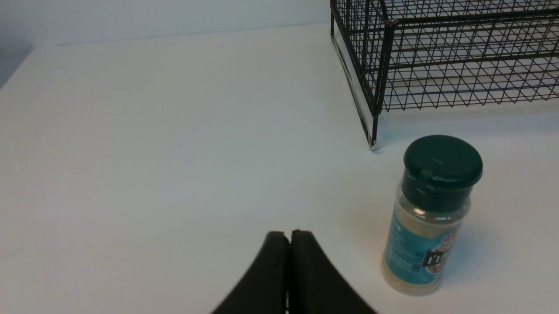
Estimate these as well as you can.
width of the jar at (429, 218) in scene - 0.04 m.
